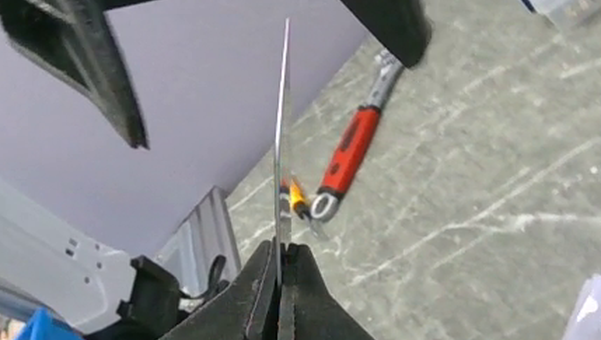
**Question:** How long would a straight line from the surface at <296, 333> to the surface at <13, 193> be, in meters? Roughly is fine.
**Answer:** 0.45

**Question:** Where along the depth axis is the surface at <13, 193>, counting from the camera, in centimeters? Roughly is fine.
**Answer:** 48

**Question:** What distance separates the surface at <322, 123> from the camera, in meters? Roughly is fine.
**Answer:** 0.74

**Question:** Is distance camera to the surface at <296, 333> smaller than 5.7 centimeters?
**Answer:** no

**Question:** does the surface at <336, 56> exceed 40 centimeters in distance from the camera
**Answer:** yes

